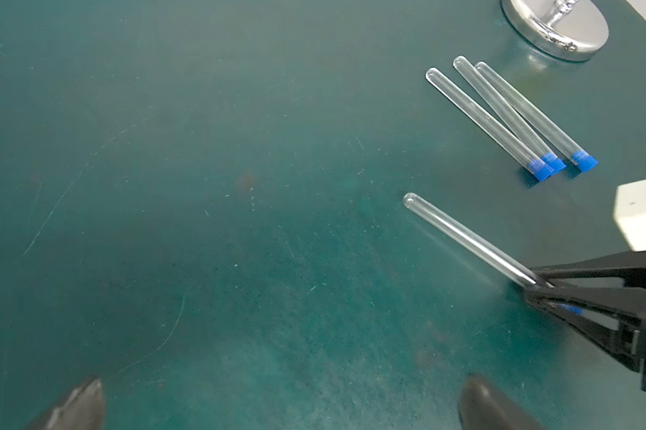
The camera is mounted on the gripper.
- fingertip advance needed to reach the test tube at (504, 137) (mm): 313
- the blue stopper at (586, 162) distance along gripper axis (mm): 295
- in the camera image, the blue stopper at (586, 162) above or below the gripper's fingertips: above
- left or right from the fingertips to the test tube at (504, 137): right
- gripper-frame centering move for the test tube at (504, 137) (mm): right 246 and down 37
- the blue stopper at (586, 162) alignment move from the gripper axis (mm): right 329 and down 57
